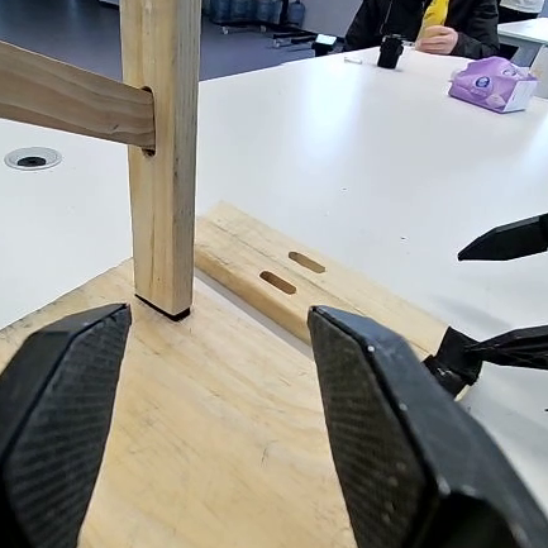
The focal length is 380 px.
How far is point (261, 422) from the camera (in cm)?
18.9
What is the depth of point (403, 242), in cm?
37.3
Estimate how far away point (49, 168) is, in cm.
42.8
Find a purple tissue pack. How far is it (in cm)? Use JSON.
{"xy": [495, 82], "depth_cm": 70.1}
